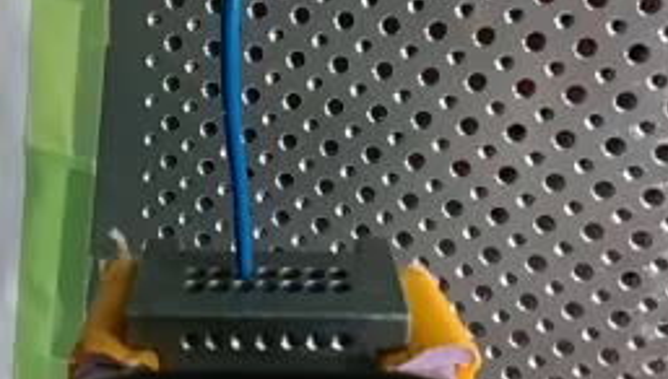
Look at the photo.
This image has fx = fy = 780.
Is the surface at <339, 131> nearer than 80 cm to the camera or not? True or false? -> True
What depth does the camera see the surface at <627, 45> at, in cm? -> 33 cm
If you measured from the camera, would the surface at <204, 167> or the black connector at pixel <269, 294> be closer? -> The black connector at pixel <269, 294>
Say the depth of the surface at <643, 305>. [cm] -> 37 cm
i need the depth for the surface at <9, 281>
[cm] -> 43 cm
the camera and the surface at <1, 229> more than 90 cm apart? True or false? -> False
